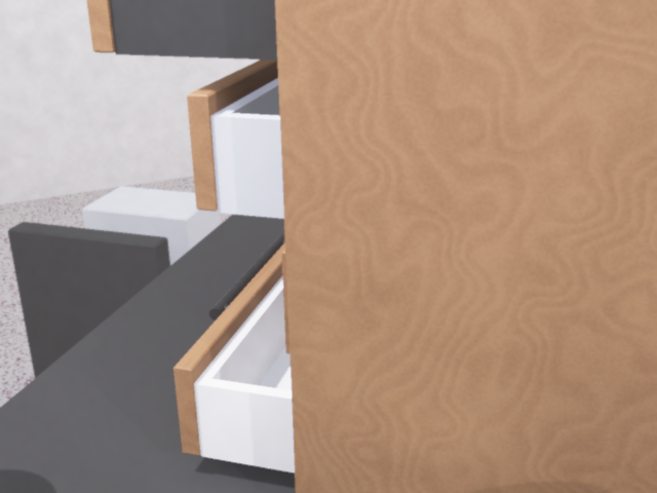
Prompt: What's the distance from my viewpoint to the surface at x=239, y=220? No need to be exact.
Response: Maybe 38 in.

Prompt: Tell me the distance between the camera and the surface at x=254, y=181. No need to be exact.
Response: I'd estimate 17 in.

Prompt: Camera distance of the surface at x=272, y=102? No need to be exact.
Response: The surface at x=272, y=102 sits about 19 in away.

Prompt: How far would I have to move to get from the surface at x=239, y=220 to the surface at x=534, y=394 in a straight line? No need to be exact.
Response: Close to 24 in.

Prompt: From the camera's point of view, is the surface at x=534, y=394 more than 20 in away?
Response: No.

